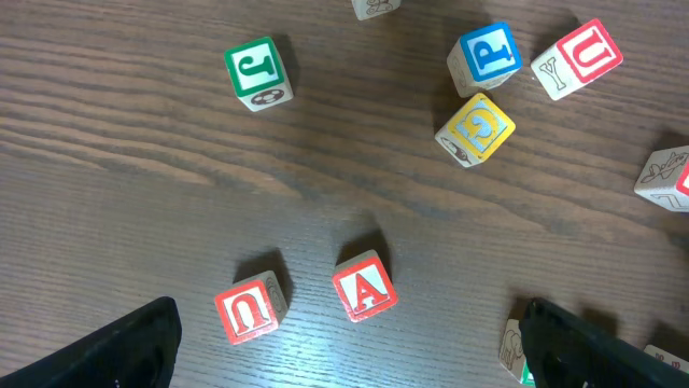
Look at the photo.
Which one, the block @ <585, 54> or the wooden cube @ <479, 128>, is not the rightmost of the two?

The wooden cube.

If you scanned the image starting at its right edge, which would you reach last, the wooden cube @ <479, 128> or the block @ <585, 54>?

The wooden cube.

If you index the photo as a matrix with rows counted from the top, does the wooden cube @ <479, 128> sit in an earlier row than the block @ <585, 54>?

No.

